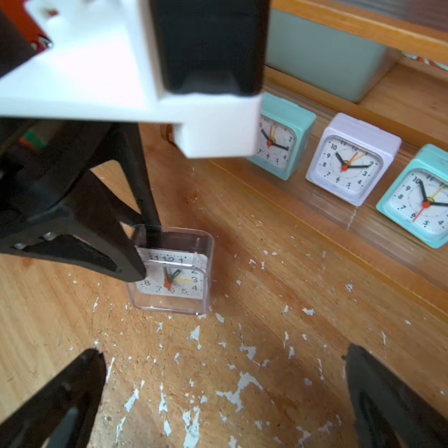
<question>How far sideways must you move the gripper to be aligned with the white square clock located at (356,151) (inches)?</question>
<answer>right 5</answer>
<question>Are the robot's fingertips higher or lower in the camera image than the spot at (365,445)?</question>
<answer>Higher.</answer>
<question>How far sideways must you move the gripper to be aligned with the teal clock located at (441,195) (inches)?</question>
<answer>right 7</answer>
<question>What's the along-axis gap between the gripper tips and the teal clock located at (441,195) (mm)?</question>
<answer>130</answer>
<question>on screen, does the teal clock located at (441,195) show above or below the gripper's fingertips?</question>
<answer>Above.</answer>
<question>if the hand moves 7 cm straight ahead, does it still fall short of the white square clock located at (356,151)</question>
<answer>Yes.</answer>
